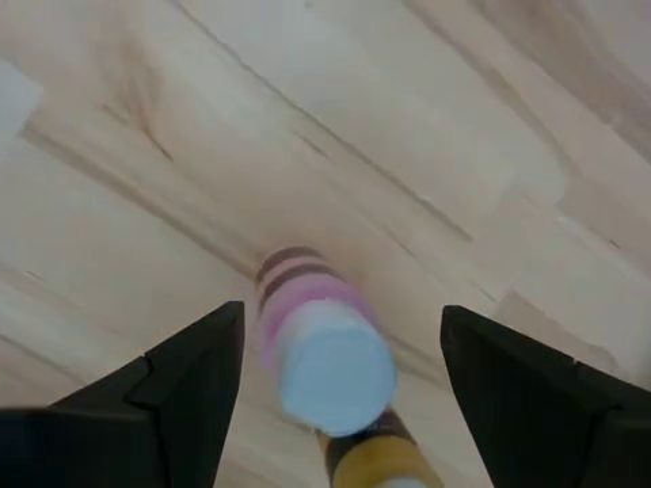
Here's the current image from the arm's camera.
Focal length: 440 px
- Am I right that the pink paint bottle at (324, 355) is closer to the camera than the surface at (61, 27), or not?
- yes
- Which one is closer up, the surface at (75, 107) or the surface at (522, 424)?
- the surface at (522, 424)
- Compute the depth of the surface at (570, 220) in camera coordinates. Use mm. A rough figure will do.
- 213 mm
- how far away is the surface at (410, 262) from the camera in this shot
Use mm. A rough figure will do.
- 203 mm
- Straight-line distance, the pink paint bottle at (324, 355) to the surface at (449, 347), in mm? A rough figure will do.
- 35 mm
